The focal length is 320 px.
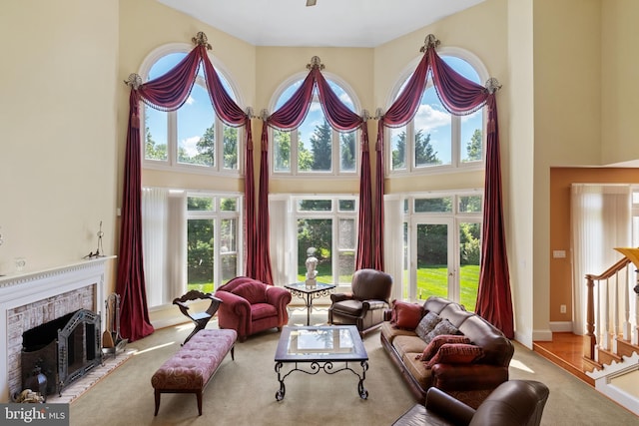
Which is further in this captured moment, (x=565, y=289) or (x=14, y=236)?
(x=565, y=289)

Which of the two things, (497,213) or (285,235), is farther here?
(285,235)

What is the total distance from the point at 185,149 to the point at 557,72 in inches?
243

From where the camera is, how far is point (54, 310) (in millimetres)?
3756

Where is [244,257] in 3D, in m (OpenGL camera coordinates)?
(-1.52, -0.90, -6.48)

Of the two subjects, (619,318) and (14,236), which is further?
(619,318)

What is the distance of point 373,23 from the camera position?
6113 millimetres

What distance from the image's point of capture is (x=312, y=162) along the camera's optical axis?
22.7ft

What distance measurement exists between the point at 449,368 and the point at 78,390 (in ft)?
13.0

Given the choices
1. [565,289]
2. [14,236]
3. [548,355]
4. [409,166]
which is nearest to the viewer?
[14,236]

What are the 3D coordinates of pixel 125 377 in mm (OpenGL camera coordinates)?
(-2357, -1999, -3904)

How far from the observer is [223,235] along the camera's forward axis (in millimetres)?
6418

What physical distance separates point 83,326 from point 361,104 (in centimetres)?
602

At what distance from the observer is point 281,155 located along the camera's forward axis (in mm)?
6895

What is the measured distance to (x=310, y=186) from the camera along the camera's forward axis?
6867mm

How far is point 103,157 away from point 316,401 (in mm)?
4369

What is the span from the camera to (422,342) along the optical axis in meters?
3.94

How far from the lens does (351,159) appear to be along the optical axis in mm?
6898

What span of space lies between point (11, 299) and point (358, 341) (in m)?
3.61

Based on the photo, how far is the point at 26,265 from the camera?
3.46 meters

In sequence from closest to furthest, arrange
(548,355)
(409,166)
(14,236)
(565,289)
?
(14,236) < (548,355) < (565,289) < (409,166)

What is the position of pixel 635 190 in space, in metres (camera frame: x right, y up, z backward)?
(4.94, 0.36, -5.03)

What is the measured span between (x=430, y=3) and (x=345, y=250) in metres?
4.83
